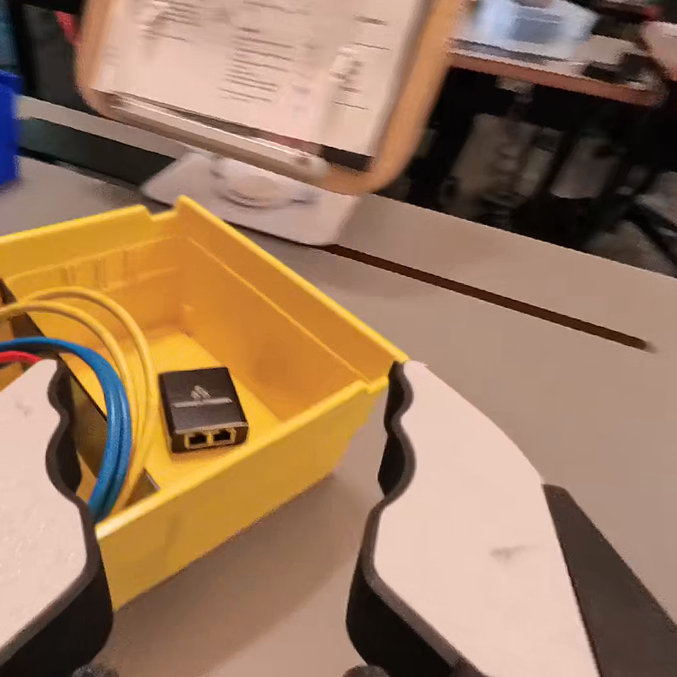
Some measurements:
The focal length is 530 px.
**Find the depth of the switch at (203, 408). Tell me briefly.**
I'd estimate 32.8 centimetres.

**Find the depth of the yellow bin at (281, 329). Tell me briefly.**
I'd estimate 34.1 centimetres.

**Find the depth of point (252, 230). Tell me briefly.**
I'd estimate 58.0 centimetres.

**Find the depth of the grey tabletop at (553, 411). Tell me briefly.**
I'd estimate 45.1 centimetres.

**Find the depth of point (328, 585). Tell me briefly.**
I'd estimate 28.3 centimetres.

